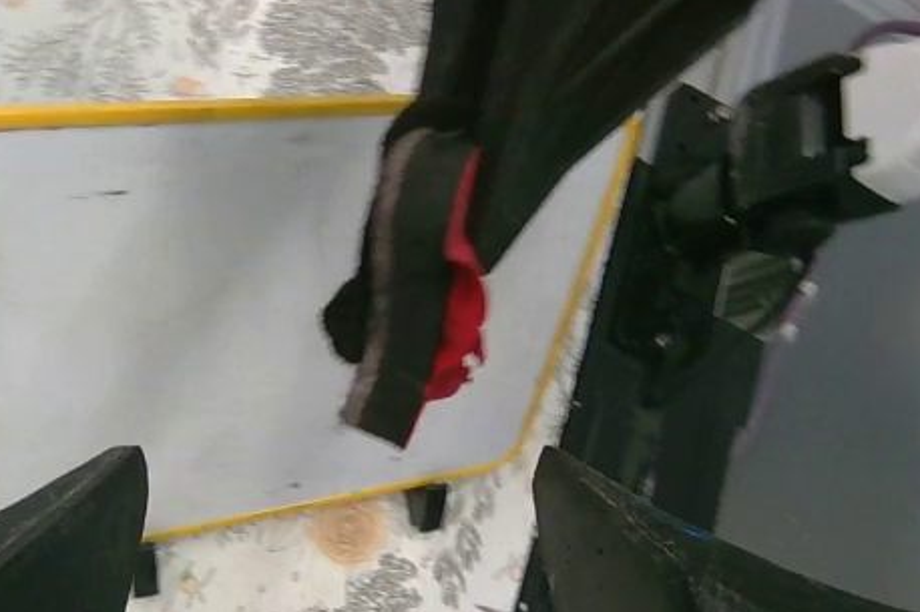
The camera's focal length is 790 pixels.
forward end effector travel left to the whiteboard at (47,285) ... 4 in.
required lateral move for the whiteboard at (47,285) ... Left.
